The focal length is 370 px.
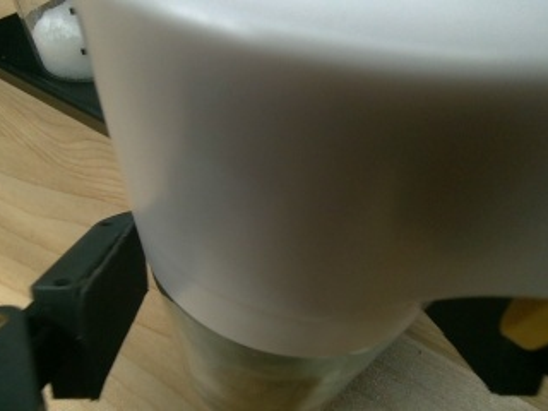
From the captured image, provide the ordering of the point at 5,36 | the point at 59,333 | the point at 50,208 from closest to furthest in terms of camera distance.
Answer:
1. the point at 59,333
2. the point at 50,208
3. the point at 5,36

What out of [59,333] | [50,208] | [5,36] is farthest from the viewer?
[5,36]

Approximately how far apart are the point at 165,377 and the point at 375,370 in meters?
0.08

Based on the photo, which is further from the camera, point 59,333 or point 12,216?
point 12,216

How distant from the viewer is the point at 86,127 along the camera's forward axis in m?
0.21

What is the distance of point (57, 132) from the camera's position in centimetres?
20.3

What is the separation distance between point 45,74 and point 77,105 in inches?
1.48

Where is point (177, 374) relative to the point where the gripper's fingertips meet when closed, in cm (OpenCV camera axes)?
(-3.4, 5.4, 1.7)

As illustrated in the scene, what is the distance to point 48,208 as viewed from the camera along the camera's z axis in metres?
0.17

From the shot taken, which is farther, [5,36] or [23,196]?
[5,36]

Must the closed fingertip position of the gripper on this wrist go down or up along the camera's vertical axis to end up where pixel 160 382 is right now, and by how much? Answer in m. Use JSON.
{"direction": "down", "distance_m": 0.056}

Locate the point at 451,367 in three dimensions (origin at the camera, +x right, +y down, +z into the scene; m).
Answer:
(0.064, 0.059, 0.141)

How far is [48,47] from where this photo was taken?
7.65 inches

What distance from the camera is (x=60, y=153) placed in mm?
194

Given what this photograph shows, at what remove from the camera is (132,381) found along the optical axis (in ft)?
0.42

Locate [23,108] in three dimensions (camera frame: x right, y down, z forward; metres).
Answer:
(-0.152, -0.059, 0.213)

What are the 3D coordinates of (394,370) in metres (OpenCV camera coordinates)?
(0.043, 0.060, 0.138)

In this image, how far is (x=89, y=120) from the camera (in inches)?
7.87

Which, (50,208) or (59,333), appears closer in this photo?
(59,333)

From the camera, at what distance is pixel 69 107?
0.20 meters

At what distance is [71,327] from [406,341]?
124 mm

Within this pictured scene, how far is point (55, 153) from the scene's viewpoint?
19.3 centimetres

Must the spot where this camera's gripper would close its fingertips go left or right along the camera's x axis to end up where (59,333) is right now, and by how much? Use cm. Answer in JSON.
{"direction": "left", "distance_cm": 3.7}

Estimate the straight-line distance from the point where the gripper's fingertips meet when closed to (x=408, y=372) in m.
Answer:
0.08

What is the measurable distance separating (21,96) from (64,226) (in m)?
0.11

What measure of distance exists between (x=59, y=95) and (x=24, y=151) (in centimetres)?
3.8
